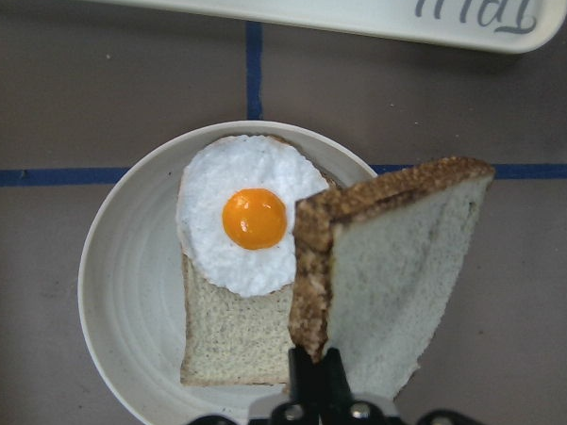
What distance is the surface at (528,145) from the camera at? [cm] That's 28.9 centimeters.
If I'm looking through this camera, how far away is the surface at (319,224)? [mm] 136 millimeters or so.
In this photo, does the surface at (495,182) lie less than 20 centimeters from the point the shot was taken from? nope
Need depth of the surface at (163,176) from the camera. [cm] I'd say 25.2 centimeters.
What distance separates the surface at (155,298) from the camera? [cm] 26.8 centimeters or so.
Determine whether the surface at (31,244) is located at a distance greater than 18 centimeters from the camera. yep
